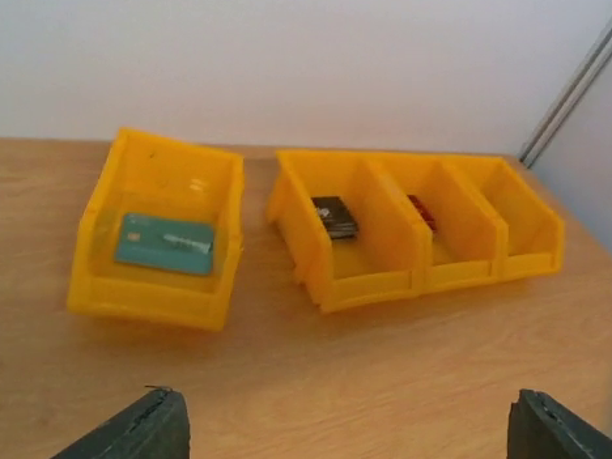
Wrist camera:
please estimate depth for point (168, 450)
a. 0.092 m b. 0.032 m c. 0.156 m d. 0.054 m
a
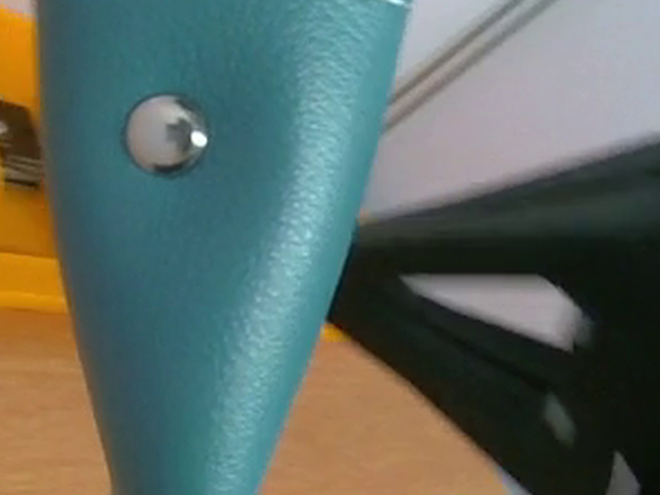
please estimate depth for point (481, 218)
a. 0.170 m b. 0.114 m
a
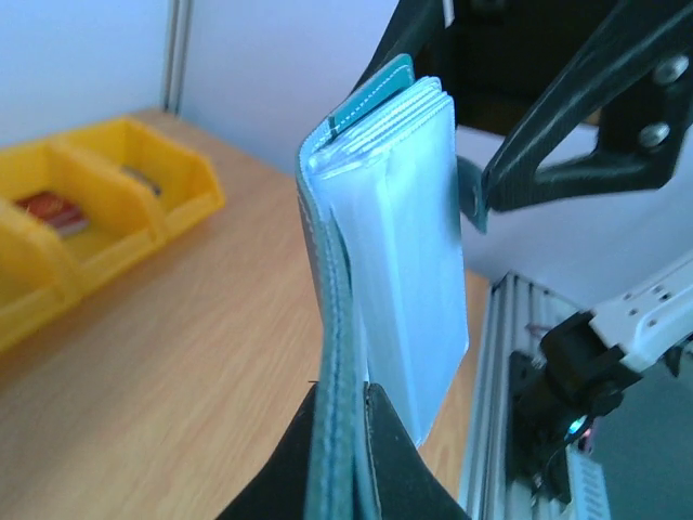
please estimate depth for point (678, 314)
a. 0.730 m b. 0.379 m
b
